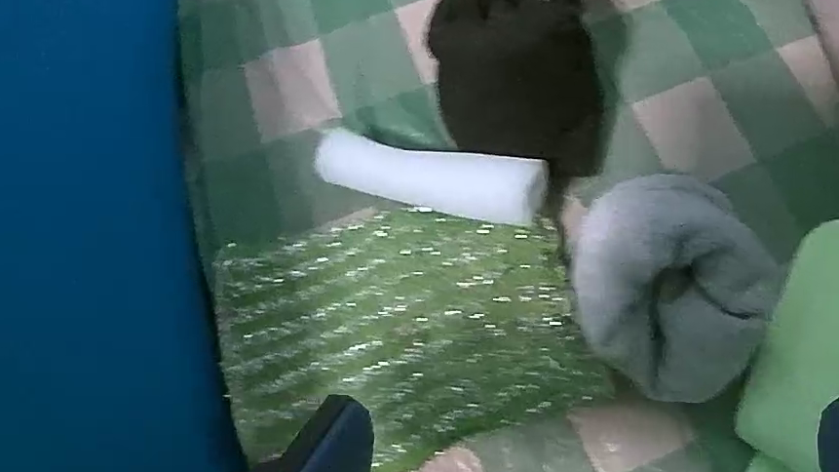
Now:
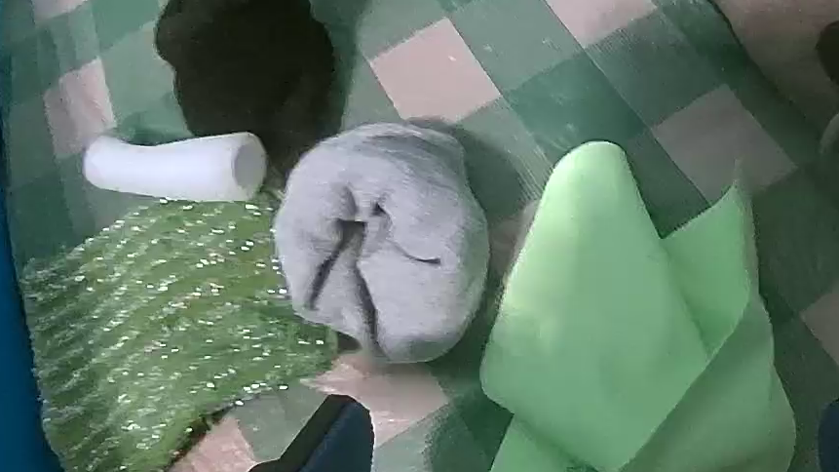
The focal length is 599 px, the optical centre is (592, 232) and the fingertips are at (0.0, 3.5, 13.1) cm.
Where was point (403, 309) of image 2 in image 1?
[701, 356]
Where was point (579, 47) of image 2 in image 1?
[823, 127]
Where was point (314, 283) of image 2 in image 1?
[617, 321]
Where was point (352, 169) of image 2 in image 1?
[689, 222]
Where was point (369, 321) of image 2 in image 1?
[654, 362]
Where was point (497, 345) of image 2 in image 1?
[755, 394]
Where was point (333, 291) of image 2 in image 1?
[629, 330]
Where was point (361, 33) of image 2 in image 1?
[621, 75]
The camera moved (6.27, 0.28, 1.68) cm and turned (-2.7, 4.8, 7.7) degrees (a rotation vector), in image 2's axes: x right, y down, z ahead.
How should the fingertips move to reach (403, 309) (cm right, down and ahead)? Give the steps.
In image 1: (701, 356)
Lens distortion: small
Without the rotation = (701, 356) rotated by (2.7, -4.8, -7.7) degrees = (663, 314)
Disparity in x = 663 - 403 = 260 px
Pixels from centre = 663 - 592 = 71 px
Depth = (focal length · move right - pixels from centre · move ahead) / disparity = (599 · 6.27 - 71 · 1.68) / 260 = (3755.73 - 119.28) / 260 = 3636.45 / 260 = 14.0 cm
Right of the camera ≈ -4.6 cm
Down from the camera ≈ 1.9 cm
From the fingertips = (right, down, depth) - fingertips = (-4.6, 1.9, 14.0) - (0.0, 3.5, 13.1) = (-4.6, -1.6, 0.9) cm
Between the fingers? maybe
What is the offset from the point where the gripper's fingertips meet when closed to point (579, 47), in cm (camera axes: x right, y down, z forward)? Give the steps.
In image 1: (823, 127)
Lens distortion: too large to triangulate
Estimated depth ≈ 18.4 cm
Right of the camera ≈ -0.4 cm
Down from the camera ≈ -5.9 cm
From the fingertips = (right, down, depth) - fingertips = (-0.4, -5.9, 18.4) - (0.0, 3.5, 13.1) = (-0.4, -9.4, 5.3) cm
Between the fingers? no
